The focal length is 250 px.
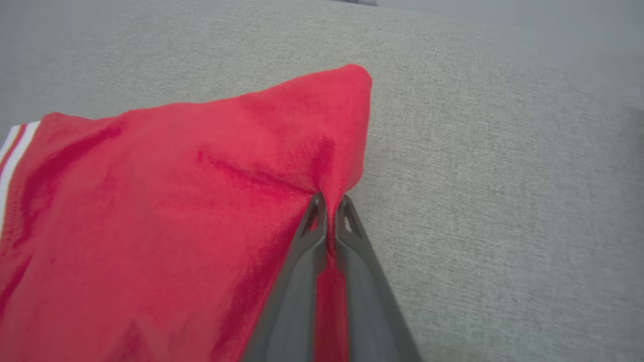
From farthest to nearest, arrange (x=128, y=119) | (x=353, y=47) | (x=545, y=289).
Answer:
(x=353, y=47) > (x=128, y=119) > (x=545, y=289)

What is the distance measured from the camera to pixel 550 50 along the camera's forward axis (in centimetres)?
21.4

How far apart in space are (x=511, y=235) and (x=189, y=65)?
10.27 inches

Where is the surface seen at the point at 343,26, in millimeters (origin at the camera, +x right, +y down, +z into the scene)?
(22, -143, 229)

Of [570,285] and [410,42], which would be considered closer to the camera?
[570,285]

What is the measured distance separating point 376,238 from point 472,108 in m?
0.121

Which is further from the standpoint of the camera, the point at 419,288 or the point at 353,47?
the point at 353,47

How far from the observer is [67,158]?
0.483 feet

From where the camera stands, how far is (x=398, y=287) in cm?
12.4

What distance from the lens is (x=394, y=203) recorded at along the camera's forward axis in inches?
5.62

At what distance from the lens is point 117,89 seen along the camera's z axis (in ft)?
0.650

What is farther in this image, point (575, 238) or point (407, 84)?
point (407, 84)

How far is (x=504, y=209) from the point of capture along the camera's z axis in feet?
0.459

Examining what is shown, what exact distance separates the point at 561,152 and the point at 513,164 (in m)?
0.038

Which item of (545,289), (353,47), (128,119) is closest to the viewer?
(545,289)

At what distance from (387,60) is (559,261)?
17.5cm

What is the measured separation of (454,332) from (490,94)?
0.164m

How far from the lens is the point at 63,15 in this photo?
10.74 inches

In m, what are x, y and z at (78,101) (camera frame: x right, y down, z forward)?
(-0.199, -0.064, 0.195)

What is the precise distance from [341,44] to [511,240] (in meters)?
0.191

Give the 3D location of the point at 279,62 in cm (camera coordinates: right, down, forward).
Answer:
(-3.4, -9.6, 20.3)

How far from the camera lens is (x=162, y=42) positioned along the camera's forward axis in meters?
0.226

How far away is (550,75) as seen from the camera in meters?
0.195
